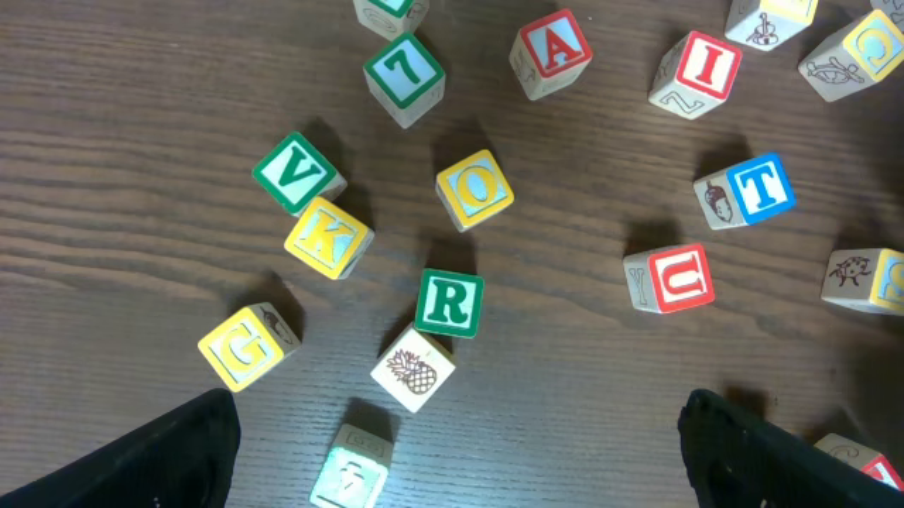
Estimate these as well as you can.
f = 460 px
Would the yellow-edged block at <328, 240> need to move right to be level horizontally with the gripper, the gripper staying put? yep
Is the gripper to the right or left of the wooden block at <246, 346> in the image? right
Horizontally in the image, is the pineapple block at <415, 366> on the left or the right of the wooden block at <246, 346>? right
